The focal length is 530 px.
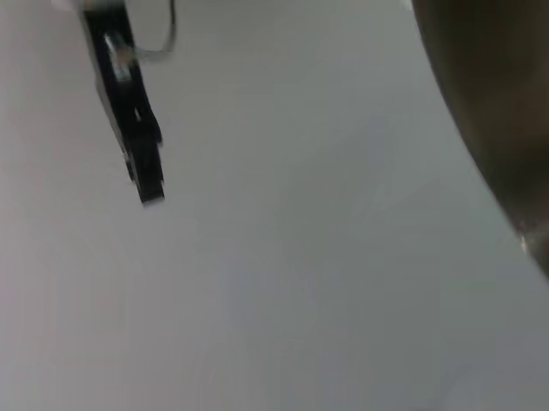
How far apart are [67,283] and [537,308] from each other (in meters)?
0.383

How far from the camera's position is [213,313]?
0.408m

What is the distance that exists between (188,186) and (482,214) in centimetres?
23.9

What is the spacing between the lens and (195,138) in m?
0.396

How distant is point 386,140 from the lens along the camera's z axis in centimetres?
41.7

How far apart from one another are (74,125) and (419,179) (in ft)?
0.869

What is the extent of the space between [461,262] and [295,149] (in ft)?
0.550

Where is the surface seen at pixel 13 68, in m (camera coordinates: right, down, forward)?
(-0.180, -0.095, 0.366)

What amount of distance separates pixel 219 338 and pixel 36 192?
174 millimetres

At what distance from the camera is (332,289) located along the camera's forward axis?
1.405 feet

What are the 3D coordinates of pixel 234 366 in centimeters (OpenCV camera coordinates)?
(-3.2, 12.8, 42.0)

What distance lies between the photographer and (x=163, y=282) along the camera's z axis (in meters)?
0.407

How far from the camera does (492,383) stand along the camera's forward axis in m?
0.452

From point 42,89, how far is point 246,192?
0.535 feet

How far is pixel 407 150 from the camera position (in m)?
0.420

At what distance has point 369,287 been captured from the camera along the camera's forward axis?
1.389 feet

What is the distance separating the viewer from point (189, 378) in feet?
1.368

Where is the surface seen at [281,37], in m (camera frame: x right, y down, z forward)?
(0.005, -0.124, 0.393)
